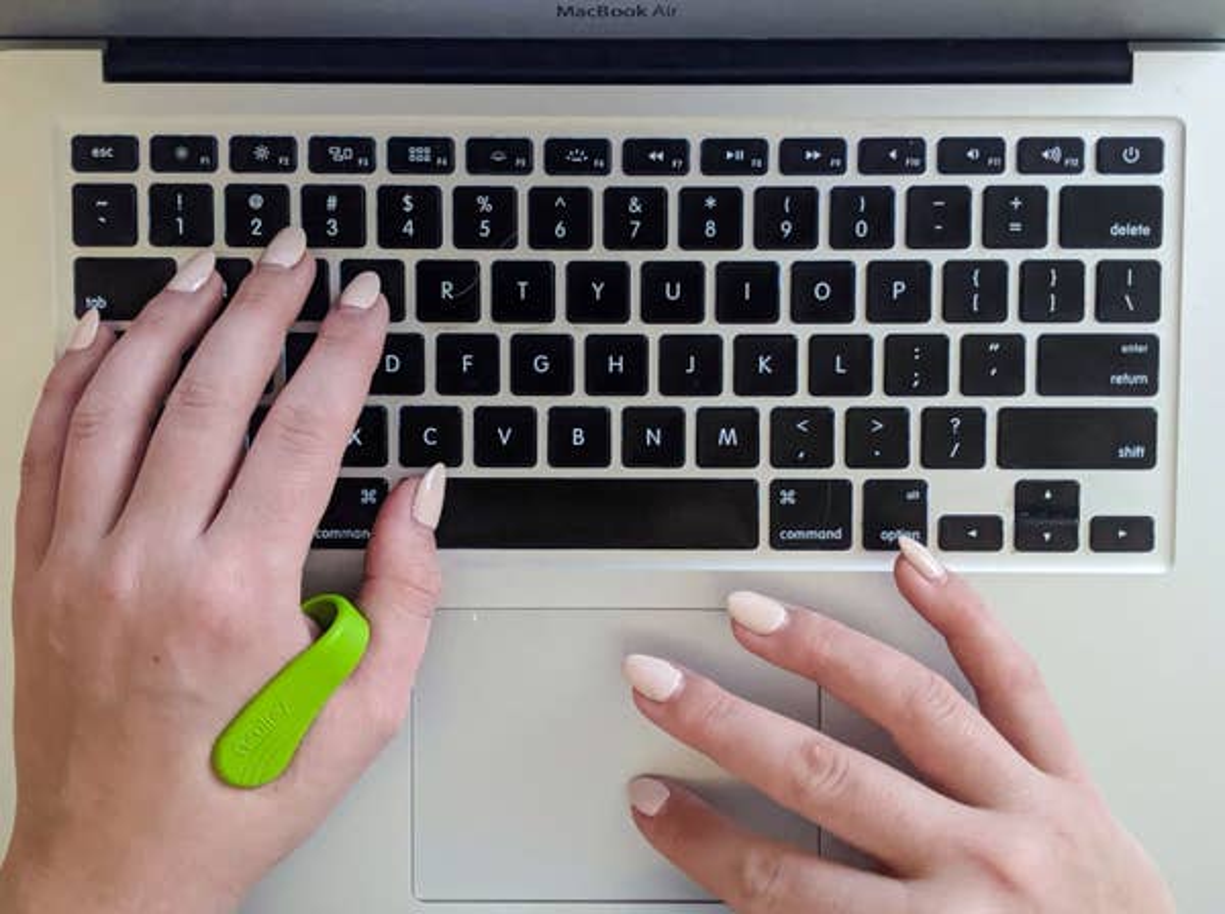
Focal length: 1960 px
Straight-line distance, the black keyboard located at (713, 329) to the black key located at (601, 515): 0.055 m.
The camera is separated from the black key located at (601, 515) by 0.498 m.
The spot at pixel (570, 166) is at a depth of 0.495 m.
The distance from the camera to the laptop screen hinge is 0.496 m.
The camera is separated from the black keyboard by 0.496 m.
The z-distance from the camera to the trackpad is 0.505 m.
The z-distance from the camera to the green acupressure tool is 0.469 m.
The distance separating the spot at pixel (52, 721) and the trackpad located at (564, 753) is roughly 0.128 m.
